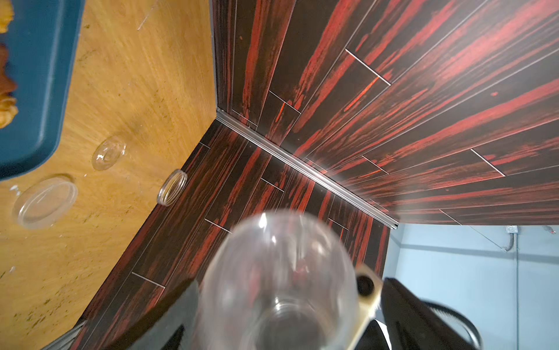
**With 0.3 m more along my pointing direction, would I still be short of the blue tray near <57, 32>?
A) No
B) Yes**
A

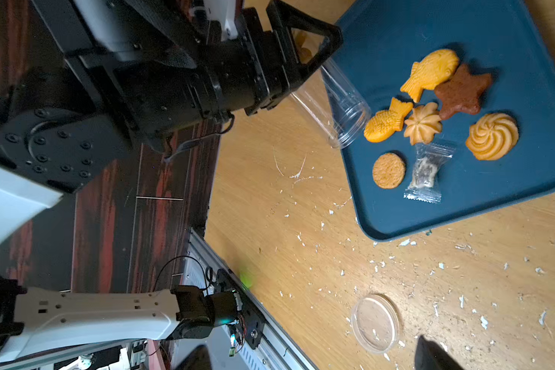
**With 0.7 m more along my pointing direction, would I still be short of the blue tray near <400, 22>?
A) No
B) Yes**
A

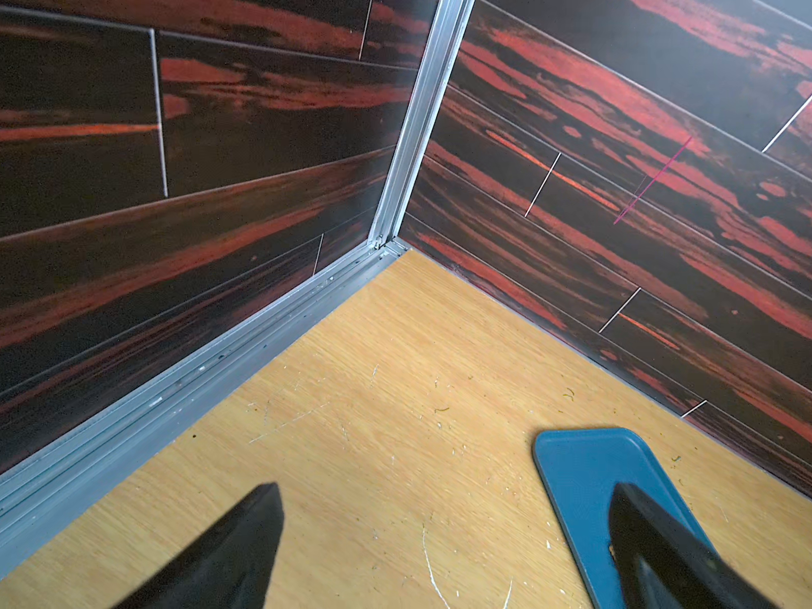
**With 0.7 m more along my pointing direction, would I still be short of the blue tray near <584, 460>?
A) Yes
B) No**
B

